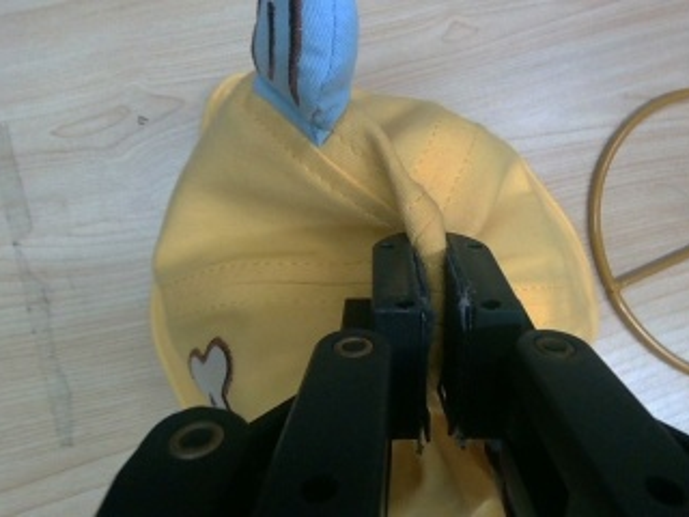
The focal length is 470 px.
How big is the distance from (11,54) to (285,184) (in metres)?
0.19

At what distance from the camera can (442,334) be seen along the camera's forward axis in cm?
9.4

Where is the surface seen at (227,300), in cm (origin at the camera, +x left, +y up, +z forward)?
(3.3, -1.2, 13.8)

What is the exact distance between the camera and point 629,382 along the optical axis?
0.719ft

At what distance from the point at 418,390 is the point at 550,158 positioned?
19.6cm

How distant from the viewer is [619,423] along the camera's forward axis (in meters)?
0.05

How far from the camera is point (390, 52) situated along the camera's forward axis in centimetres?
24.2

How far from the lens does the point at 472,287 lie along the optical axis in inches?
3.35

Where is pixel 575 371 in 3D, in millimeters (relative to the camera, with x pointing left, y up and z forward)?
(-34, -16, 65)

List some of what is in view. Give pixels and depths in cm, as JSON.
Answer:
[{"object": "yellow hat", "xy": [283, 246], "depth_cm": 13.8}]

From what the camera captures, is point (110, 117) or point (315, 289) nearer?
point (315, 289)

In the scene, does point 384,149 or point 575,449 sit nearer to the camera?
point 575,449

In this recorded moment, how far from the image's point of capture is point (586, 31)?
0.810ft

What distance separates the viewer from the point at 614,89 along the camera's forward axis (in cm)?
24.2

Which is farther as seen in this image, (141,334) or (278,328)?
(141,334)

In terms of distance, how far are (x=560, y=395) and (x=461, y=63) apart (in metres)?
0.22

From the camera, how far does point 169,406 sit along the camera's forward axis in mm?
215

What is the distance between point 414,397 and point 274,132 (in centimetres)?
8.3
